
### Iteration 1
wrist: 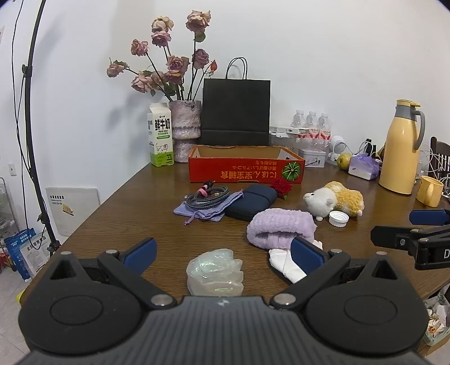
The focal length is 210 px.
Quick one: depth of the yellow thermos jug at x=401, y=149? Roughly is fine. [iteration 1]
48 cm.
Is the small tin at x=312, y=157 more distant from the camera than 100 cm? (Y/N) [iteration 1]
N.

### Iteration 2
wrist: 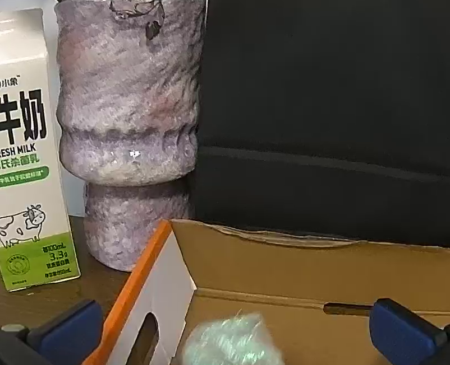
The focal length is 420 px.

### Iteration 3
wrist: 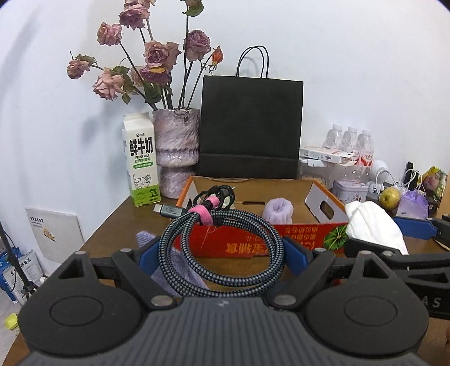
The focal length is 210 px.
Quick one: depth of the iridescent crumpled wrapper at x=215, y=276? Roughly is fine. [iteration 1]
19 cm.
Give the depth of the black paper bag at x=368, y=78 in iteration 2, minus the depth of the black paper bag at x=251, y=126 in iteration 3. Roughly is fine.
-22 cm.

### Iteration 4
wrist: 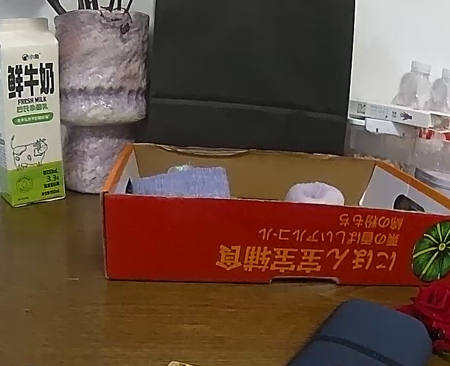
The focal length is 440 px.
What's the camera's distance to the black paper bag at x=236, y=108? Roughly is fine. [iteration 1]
74 cm.
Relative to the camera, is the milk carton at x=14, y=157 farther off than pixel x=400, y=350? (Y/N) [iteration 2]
Y.
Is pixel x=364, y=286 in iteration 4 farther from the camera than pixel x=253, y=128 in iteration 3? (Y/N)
N.
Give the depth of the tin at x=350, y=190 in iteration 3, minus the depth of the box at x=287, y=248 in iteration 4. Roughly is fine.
18 cm.
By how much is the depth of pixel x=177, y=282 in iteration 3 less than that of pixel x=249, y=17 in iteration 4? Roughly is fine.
42 cm.
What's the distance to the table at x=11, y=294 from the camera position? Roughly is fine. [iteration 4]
29 cm.
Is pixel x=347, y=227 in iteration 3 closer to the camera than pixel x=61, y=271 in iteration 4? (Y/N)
Y.
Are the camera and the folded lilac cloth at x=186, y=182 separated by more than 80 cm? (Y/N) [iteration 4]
N.
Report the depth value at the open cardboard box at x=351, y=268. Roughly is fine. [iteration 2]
31 cm.
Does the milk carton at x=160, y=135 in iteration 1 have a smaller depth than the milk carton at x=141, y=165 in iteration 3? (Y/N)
N.
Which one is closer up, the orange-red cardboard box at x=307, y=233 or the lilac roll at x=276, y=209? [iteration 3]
The orange-red cardboard box.
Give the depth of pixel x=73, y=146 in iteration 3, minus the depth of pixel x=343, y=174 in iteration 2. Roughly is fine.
32 cm.
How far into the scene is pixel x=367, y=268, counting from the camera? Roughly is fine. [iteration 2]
31 cm.
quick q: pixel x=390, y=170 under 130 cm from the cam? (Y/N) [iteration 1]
Y.
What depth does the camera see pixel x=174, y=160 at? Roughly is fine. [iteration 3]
51 cm.
